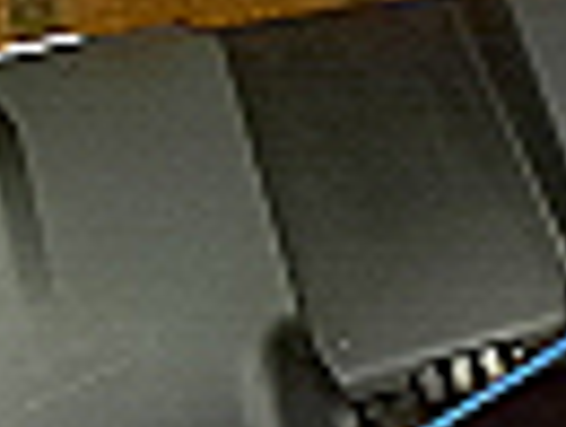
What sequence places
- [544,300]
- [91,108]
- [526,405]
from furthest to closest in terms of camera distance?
[544,300] → [91,108] → [526,405]

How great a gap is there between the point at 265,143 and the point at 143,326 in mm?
136

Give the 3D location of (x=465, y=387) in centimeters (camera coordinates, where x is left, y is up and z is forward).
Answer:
(-10.5, -10.0, 45.6)

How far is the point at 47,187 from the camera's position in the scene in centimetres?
42.1

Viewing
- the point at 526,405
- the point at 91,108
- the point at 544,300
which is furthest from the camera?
the point at 544,300

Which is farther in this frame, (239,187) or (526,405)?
(239,187)

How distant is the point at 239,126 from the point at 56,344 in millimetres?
155

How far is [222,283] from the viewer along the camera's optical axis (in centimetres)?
42.8

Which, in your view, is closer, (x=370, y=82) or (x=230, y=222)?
(x=230, y=222)

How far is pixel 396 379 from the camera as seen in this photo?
455 millimetres

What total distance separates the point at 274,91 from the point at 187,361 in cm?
17.7

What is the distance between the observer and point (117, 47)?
17.44 inches

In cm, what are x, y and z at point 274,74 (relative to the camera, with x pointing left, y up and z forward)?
(0.6, 8.7, 49.4)

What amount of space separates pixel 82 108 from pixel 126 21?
1.009 ft

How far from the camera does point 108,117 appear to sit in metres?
0.435

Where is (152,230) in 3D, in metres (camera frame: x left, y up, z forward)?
(0.071, -0.009, 0.428)

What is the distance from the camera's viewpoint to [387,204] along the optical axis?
0.484 metres

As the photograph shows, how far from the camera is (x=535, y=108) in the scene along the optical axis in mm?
505

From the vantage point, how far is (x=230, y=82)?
0.451 metres

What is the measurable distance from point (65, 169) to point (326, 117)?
0.163 metres

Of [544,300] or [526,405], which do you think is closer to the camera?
[526,405]

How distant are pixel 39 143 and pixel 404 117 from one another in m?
0.224

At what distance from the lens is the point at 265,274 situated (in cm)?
43.2
